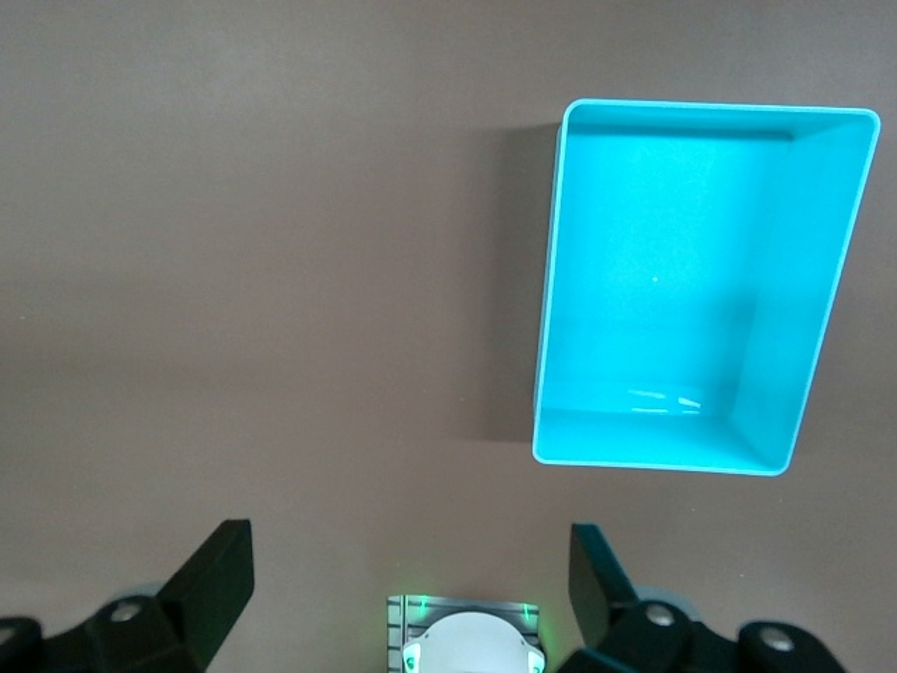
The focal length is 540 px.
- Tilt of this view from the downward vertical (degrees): 18
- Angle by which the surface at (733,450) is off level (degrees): 87
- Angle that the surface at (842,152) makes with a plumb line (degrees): 1
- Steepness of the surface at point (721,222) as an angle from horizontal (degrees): 1
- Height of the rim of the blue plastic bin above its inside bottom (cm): 10.8
